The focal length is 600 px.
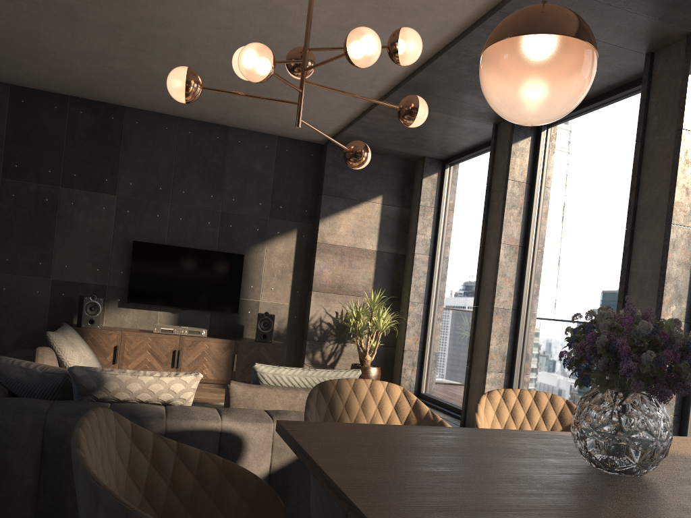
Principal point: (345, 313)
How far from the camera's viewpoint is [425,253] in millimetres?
7405

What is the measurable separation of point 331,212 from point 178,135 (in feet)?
6.56

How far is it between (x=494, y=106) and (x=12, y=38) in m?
5.35

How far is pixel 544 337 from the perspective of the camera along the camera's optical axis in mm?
5274

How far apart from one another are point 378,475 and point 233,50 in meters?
4.59

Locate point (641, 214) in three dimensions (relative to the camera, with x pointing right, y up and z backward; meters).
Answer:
(1.99, 0.67, -4.01)

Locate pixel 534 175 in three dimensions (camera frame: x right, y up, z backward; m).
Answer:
(1.77, 1.29, -5.58)

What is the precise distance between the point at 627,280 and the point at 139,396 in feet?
10.7

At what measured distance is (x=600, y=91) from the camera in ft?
15.7

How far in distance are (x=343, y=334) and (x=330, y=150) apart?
2.26 metres

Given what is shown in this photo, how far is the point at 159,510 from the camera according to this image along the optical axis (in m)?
1.31

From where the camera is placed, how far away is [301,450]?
1289 mm

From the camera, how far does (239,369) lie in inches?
266

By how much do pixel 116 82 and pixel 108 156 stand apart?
0.99 meters

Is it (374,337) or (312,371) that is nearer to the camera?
(312,371)

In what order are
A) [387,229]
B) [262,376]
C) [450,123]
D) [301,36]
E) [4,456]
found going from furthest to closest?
[387,229] → [450,123] → [301,36] → [262,376] → [4,456]

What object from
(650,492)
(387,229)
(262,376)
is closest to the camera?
(650,492)

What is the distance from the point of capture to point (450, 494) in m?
1.07

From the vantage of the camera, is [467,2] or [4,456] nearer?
[4,456]

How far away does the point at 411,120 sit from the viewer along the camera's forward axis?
142 inches

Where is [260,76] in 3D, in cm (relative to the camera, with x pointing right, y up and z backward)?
(-43, 119, -299)

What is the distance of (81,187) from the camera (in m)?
6.64
